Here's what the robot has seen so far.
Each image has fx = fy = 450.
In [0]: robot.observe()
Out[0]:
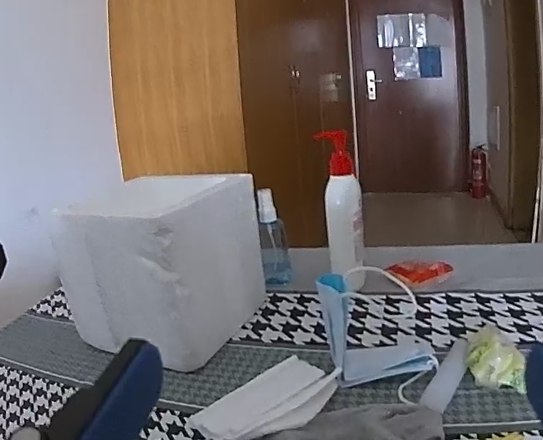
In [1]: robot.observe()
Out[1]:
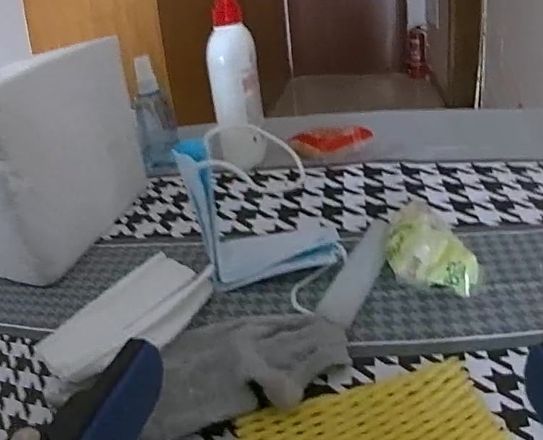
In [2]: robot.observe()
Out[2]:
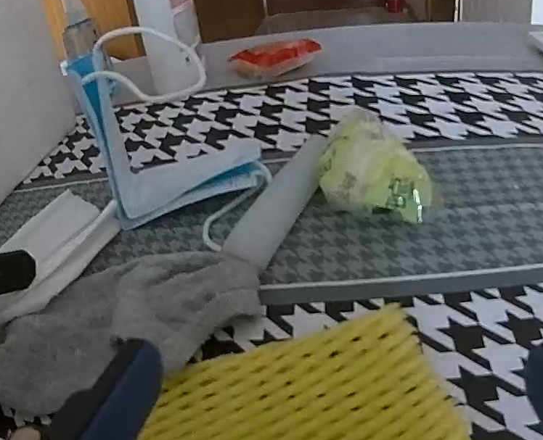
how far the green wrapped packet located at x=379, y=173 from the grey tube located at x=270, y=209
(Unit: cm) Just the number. 5.5
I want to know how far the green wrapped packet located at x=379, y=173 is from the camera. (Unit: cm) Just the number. 19.6
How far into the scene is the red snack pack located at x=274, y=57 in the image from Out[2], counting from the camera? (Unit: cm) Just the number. 36.9
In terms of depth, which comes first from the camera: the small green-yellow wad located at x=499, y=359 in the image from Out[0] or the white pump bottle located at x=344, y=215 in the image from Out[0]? small green-yellow wad
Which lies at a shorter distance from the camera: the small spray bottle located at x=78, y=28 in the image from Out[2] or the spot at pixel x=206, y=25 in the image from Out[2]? small spray bottle located at x=78, y=28 in the image from Out[2]
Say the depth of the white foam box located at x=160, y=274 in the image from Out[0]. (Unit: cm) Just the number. 38.8
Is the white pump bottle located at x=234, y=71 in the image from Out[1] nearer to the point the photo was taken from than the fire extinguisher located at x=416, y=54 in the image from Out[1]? yes
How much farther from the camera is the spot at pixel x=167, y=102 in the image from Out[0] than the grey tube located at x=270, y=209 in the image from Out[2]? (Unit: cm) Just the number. 145.9
